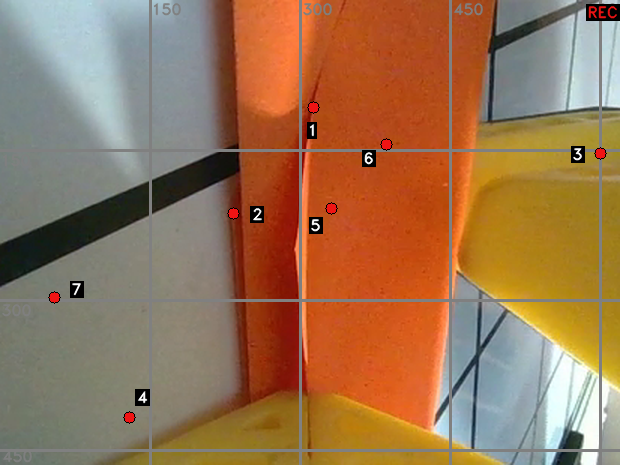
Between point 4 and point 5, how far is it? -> ~40 millimetres
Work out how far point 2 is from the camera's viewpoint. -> ~82 millimetres
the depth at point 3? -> ~123 millimetres
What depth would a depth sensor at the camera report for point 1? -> ~84 millimetres
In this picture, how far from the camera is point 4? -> ~73 millimetres
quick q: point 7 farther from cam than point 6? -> no
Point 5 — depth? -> ~88 millimetres
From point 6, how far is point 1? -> ~13 millimetres
